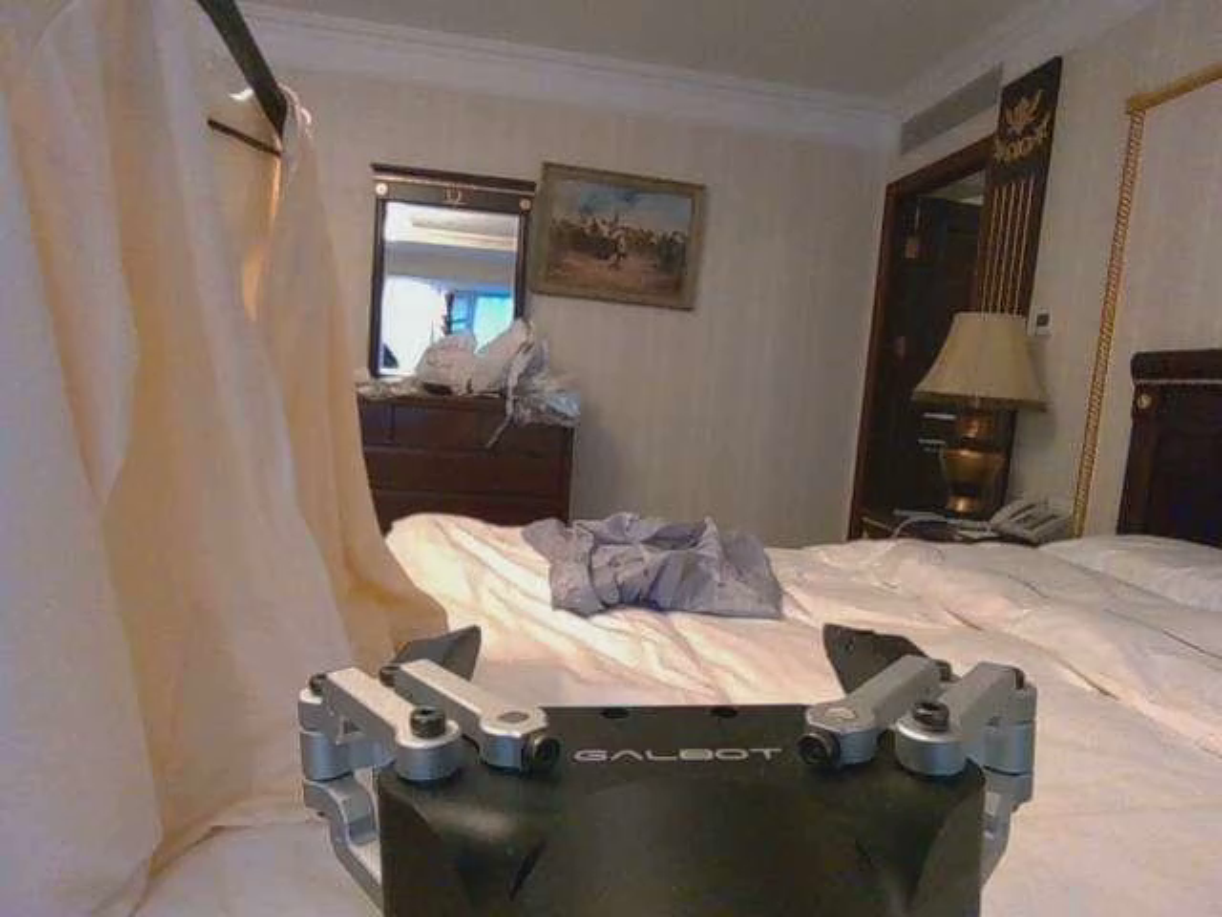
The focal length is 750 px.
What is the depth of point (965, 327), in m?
2.648
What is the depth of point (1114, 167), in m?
2.432
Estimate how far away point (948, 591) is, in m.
1.443
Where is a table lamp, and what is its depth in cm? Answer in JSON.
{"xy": [982, 373], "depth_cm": 254.5}
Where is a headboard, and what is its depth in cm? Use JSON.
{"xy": [1173, 472], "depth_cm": 210.9}
